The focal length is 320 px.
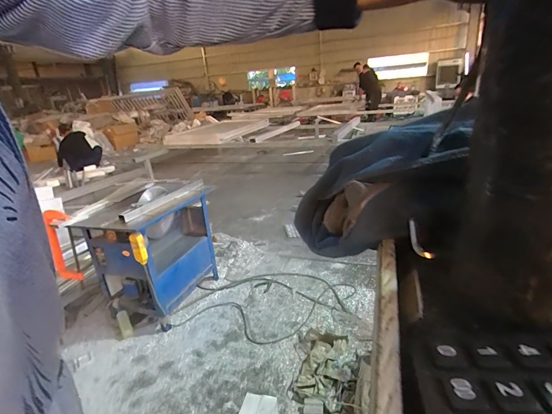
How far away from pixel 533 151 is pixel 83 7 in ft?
1.037

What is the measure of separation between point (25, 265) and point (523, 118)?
0.320m

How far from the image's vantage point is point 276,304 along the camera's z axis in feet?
5.811

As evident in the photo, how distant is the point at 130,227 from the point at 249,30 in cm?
137.9

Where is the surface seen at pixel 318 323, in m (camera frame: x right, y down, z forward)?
(0.213, 0.587, 1.625)

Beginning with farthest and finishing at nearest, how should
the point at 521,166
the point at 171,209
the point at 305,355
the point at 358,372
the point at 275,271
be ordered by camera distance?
the point at 275,271, the point at 171,209, the point at 305,355, the point at 358,372, the point at 521,166

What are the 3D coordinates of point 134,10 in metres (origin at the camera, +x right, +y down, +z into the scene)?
(-0.118, -0.164, 0.269)

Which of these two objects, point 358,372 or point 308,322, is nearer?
point 358,372

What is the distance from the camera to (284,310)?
172.6cm

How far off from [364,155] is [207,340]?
1.491 metres

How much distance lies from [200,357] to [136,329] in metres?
0.401

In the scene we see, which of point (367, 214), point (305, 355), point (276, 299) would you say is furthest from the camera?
point (276, 299)

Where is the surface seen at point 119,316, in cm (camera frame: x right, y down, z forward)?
(-81.5, 56.9, 167.8)

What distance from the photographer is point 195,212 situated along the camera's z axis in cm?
194.2

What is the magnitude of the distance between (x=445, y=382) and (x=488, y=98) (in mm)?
133

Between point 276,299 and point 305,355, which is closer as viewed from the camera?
point 305,355

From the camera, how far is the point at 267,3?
275 mm

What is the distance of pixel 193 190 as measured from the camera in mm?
1783

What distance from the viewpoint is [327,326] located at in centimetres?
159.4

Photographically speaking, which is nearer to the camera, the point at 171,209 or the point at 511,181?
the point at 511,181

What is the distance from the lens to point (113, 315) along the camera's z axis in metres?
1.734

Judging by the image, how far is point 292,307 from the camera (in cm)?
174.7

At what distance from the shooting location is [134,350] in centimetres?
154.9
